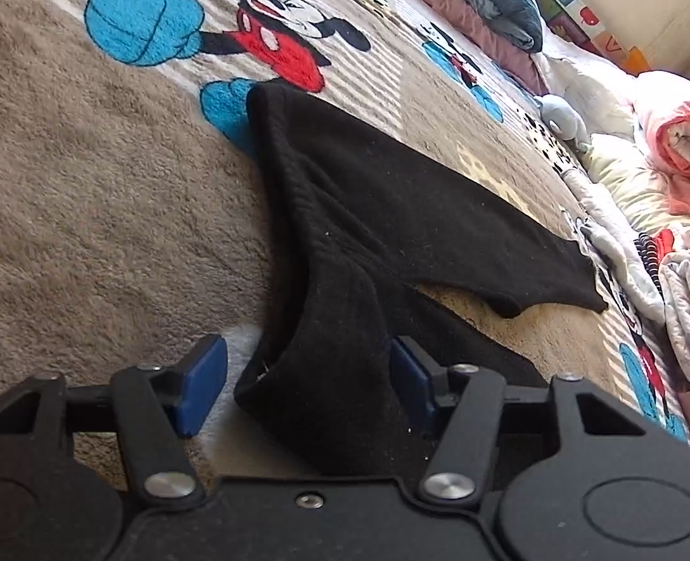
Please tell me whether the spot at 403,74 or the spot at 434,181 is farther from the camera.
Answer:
The spot at 403,74.
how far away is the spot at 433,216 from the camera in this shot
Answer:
29.7 cm.
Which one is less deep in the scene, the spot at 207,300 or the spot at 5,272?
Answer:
The spot at 5,272.
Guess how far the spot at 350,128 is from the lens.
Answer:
27.7 cm.
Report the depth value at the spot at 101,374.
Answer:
12.4 cm.
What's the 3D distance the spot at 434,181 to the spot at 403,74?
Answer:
21.3 cm.
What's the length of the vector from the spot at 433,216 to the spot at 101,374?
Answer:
22.6 cm.
